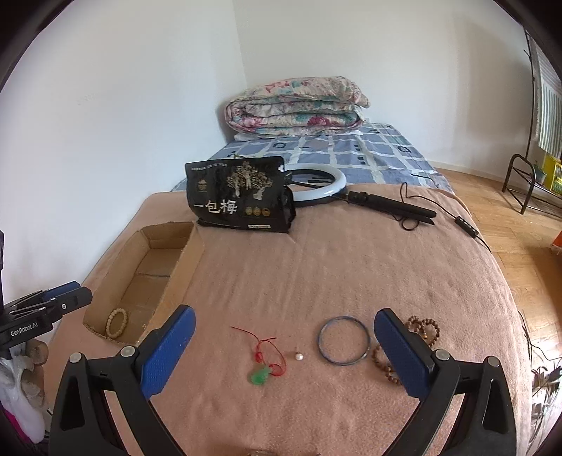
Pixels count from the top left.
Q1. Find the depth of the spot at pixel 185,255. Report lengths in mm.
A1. 334

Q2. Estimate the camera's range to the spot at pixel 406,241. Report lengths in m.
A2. 0.37

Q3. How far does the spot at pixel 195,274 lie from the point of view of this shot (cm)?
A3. 38

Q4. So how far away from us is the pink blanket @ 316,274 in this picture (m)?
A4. 0.34

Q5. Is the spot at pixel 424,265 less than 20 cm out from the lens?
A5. no

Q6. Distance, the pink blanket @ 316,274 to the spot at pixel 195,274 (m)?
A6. 0.22

